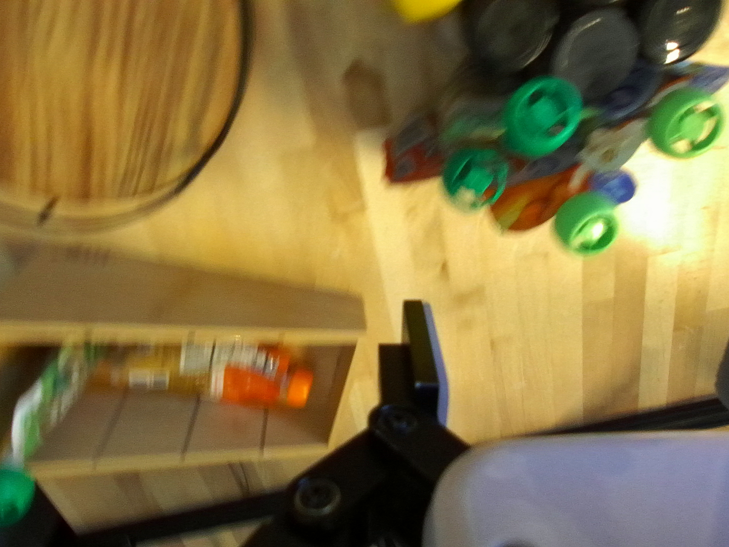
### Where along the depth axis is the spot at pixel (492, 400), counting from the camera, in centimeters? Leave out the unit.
52.2

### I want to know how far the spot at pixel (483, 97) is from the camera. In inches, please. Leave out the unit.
11.6

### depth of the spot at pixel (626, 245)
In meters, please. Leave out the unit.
0.450

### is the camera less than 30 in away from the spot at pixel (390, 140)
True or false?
true

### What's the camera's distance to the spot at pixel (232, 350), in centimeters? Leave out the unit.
44.4

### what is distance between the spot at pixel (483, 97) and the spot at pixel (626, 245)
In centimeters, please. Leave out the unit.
23.2

